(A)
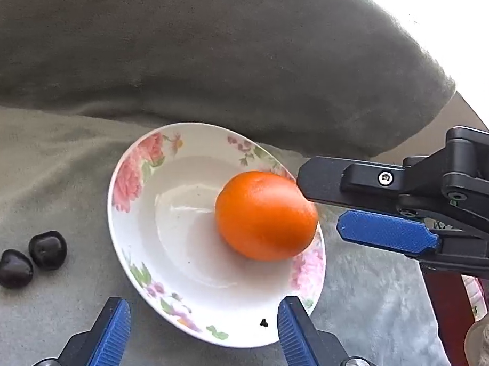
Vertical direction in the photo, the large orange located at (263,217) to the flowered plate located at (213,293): down.
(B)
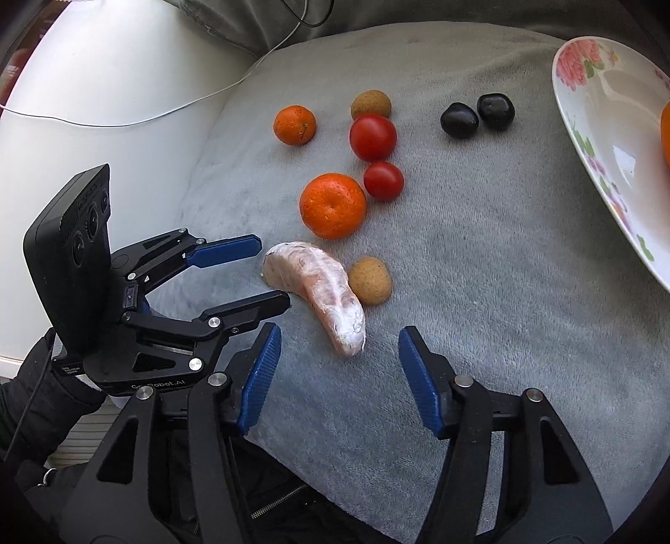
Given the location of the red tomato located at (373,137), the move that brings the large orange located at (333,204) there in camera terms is 1 in to the right, 2 in up and 0 in forward.
